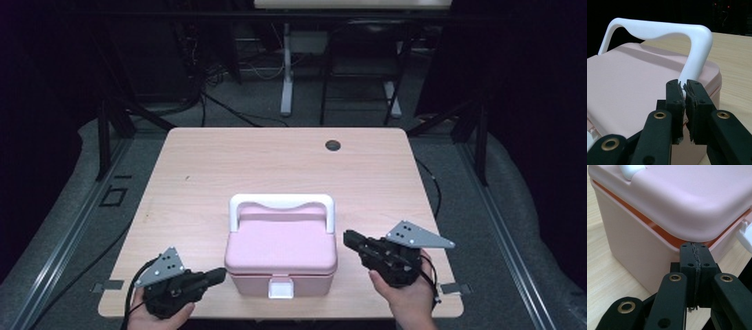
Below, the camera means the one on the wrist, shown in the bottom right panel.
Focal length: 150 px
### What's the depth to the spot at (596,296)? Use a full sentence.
In this image, the depth of the spot at (596,296) is roughly 0.21 m.

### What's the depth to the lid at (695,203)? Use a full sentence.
In this image, the depth of the lid at (695,203) is roughly 0.09 m.

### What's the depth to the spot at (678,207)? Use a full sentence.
In this image, the depth of the spot at (678,207) is roughly 0.09 m.

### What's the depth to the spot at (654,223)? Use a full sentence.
In this image, the depth of the spot at (654,223) is roughly 0.12 m.

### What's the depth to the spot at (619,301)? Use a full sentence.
In this image, the depth of the spot at (619,301) is roughly 0.06 m.

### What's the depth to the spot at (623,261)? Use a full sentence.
In this image, the depth of the spot at (623,261) is roughly 0.23 m.

